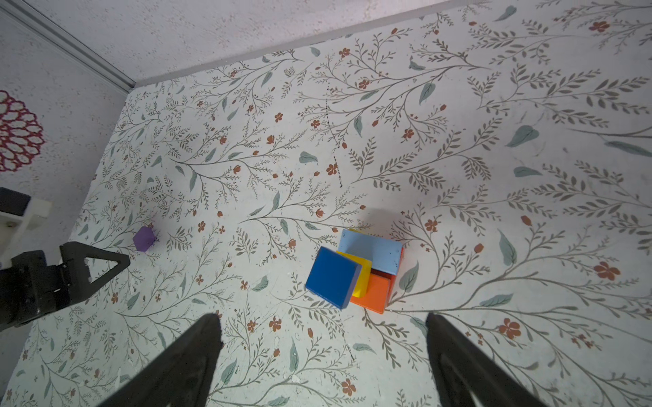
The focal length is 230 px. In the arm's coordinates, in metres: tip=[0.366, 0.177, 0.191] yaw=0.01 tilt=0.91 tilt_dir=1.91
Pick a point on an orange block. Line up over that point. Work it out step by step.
Orange block: pixel (374, 301)
Spot straight below the gripper: (376, 308)
Offset right in the picture ≈ -0.002 m
Offset up in the picture ≈ 0.005 m
Picture right, in the arm's axes = (cos(yaw), sin(yaw)) = (cos(0.01), sin(0.01)) = (1.000, 0.010)
Picture up, in the arm's axes = (-sin(yaw), cos(yaw)) = (-0.010, 1.000)
Move = offset right · picture right + offset up · picture up = -0.002 · (1.000, 0.010) + 0.005 · (-0.010, 1.000) = (-0.002, 0.005) m
Goal = tip + move = (0.366, 0.177) + (-0.002, 0.005) = (0.364, 0.182) m
Distance to move = √((-0.002)² + 0.005²) = 0.005 m
Lined up to begin with (within 0.02 m)? 0.005 < 0.02, so yes
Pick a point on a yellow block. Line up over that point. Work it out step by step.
Yellow block: pixel (365, 280)
Spot straight below the gripper: (376, 308)
Offset right in the picture ≈ -0.005 m
Offset up in the picture ≈ 0.021 m
Picture right, in the arm's axes = (cos(yaw), sin(yaw)) = (cos(0.01), sin(0.01)) = (1.000, 0.010)
Picture up, in the arm's axes = (-sin(yaw), cos(yaw)) = (-0.010, 1.000)
Move = offset right · picture right + offset up · picture up = -0.005 · (1.000, 0.010) + 0.021 · (-0.010, 1.000) = (-0.005, 0.021) m
Goal = tip + move = (0.366, 0.177) + (-0.005, 0.021) = (0.361, 0.198) m
Distance to move = √((-0.005)² + 0.021²) = 0.022 m
Lined up to begin with (within 0.02 m)? 0.022 ≥ 0.02, so no
